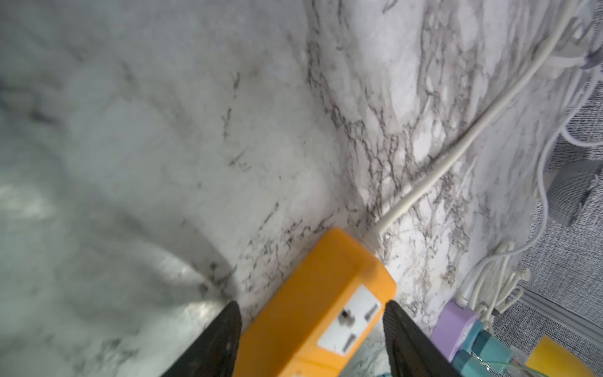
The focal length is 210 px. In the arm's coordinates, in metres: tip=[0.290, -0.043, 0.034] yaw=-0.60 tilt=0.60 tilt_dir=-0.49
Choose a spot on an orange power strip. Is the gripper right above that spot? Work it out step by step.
Orange power strip: at (319, 293)
Where the gripper would land: (286, 280)
Error right in the image ≈ 0.009 m
Error up in the image ≈ 0.000 m
Image right, in the arm's axes = (cos(yaw), sin(yaw)) = (cos(-0.60), sin(-0.60)) = (0.825, -0.565)
Image up, in the arm's axes = (-sin(yaw), cos(yaw)) = (0.565, 0.825)
Move = error right · image right + error up · image up = 0.009 · (0.825, -0.565) + 0.000 · (0.565, 0.825) = (0.007, -0.005) m
New position = tip + move = (0.290, -0.043) + (0.007, -0.005) = (0.297, -0.048) m
Distance to move = √(0.007² + (-0.005)²) = 0.009 m
Lined up (within 0.02 m)? 0.009 < 0.02, so yes
